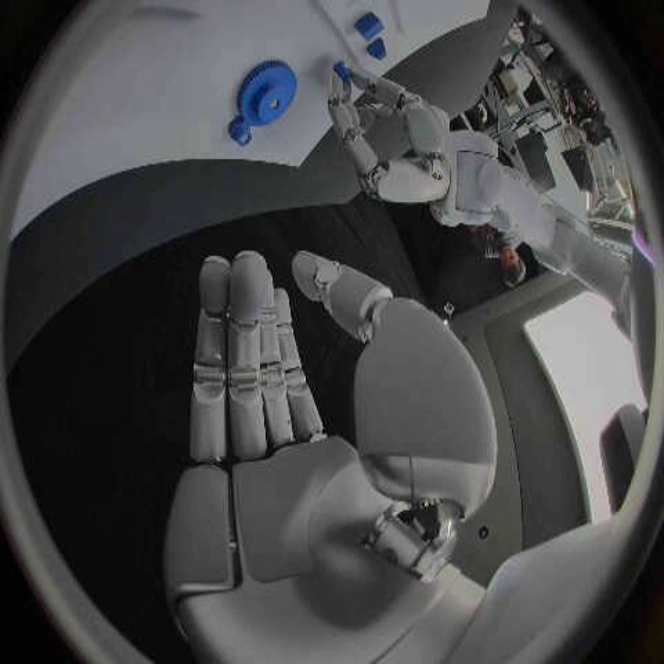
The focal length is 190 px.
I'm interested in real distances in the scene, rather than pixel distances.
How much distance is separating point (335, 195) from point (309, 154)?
1.086 ft

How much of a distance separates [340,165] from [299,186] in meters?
0.122

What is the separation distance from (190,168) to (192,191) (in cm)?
3.9

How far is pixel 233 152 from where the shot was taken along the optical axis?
0.170 metres

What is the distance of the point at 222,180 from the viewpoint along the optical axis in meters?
0.203

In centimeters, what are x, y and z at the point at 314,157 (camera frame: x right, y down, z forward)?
(-2.4, -27.3, 30.3)

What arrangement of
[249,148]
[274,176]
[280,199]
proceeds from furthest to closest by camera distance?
[280,199]
[274,176]
[249,148]

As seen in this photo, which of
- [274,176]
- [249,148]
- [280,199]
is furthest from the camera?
[280,199]

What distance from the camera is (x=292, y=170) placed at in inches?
11.94

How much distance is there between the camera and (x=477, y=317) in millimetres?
2063

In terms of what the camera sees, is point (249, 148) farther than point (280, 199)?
No

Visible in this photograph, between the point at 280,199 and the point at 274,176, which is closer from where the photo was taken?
the point at 274,176

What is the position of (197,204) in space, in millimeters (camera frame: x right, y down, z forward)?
(-186, -146, 204)

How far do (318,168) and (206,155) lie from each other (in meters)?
0.270

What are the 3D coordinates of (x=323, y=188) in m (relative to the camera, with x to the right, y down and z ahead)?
(-0.012, -0.328, 0.476)

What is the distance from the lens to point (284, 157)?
0.801 ft

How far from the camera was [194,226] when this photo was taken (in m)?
0.239

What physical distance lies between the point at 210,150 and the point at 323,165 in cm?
27.6

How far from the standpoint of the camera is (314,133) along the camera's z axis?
0.234 meters

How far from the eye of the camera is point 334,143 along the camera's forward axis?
29.2 centimetres

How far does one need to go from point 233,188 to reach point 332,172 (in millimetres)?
280

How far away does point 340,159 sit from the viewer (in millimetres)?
370
